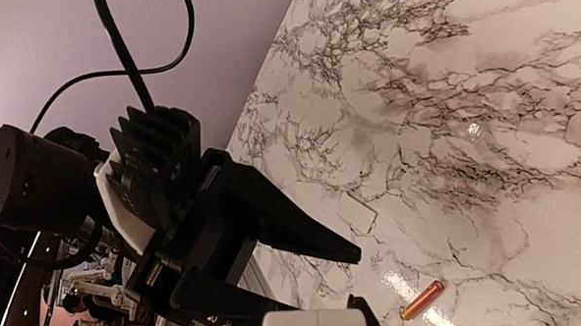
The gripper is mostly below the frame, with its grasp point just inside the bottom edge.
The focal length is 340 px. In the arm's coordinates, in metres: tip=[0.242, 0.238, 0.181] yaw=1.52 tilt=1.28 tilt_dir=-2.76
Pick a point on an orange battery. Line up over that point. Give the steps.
Orange battery: pixel (422, 302)
Where the gripper would land: (519, 304)
Gap right in the picture ≈ -0.079 m
Gap up in the picture ≈ 0.018 m
Picture right, in the arm's axes = (cos(yaw), sin(yaw)) = (cos(1.52), sin(1.52)) = (0.051, 0.999)
Picture up, in the arm's axes = (-sin(yaw), cos(yaw)) = (-0.999, 0.051)
Move = gap right · picture right + gap up · picture up = -0.079 · (0.051, 0.999) + 0.018 · (-0.999, 0.051) = (-0.022, -0.078) m
New position = tip + move = (0.242, 0.238) + (-0.022, -0.078) = (0.220, 0.160) m
Distance to move = √((-0.022)² + (-0.078)²) = 0.081 m
Lined up before moving (within 0.02 m)? 0.081 ≥ 0.02, so no
